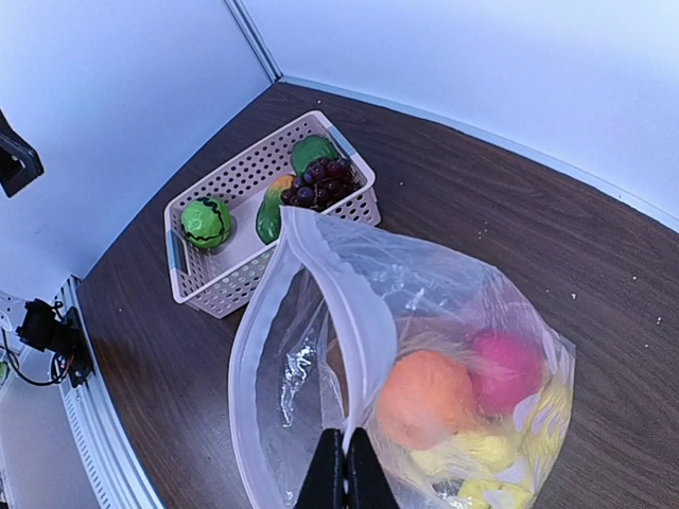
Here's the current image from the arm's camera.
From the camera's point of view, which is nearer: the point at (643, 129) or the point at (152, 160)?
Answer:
the point at (643, 129)
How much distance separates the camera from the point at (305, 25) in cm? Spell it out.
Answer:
sixty-one centimetres
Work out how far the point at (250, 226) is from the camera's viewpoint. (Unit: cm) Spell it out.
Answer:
fifty-six centimetres
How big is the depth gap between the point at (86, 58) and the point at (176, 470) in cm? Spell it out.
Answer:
thirteen centimetres
